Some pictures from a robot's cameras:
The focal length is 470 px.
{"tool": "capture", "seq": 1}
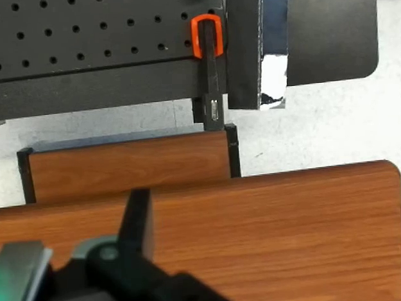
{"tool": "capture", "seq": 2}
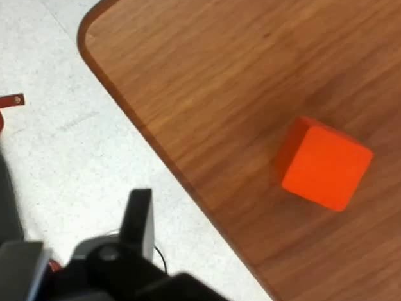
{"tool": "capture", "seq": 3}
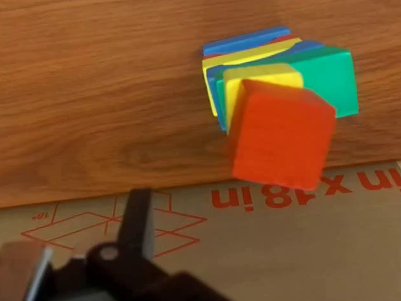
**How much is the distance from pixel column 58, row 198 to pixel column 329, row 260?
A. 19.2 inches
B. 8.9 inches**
B.

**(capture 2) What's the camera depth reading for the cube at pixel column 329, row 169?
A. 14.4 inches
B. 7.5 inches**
B.

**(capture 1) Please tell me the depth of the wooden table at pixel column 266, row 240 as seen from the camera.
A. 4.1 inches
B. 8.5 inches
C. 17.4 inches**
C.

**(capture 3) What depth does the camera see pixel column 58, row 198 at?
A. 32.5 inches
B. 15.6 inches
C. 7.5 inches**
B.

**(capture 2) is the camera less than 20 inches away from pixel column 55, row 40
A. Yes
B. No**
B.

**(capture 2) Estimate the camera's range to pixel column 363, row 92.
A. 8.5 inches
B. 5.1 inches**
A.

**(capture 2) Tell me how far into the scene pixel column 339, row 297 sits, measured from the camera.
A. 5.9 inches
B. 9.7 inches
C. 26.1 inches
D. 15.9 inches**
B.

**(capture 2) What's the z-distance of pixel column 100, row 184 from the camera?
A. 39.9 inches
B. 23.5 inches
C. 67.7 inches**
A.

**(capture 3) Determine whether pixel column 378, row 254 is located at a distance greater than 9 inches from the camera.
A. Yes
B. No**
A.

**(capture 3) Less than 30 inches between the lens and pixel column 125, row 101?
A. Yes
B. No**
A.

